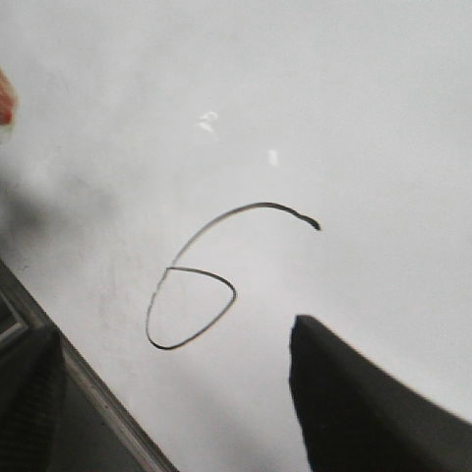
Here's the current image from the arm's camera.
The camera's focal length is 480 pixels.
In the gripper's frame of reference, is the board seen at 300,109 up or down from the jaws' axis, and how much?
3.8 centimetres up
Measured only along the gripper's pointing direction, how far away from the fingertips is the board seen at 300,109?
16.4 centimetres
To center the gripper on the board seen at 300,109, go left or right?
right
